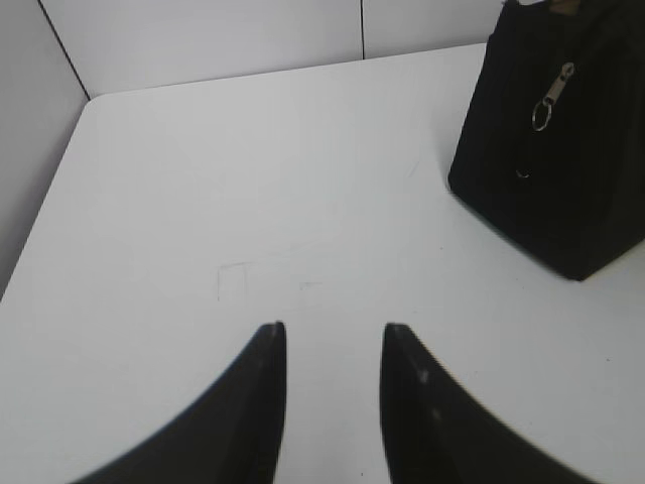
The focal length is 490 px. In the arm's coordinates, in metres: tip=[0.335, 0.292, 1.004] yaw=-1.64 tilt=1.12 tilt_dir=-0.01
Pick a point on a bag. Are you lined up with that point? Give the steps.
Bag: at (565, 172)
Spot straight below the gripper: below the picture
Gap right in the picture ≈ 0.158 m
Gap up in the picture ≈ 0.227 m
Picture right, in the arm's axes = (cos(yaw), sin(yaw)) = (cos(-1.64), sin(-1.64)) = (-0.069, -0.998)
Picture up, in the arm's axes = (-sin(yaw), cos(yaw)) = (0.998, -0.069)
Move = gap right × picture right + gap up × picture up = 0.158 × (-0.069, -0.998) + 0.227 × (0.998, -0.069) = (0.216, -0.173) m
Goal = tip + move = (0.335, 0.292) + (0.216, -0.173) = (0.551, 0.119) m
Length of the move = √(0.216² + (-0.173)²) = 0.277 m
Lined up (within 0.02 m)? 0.277 ≥ 0.02, so no
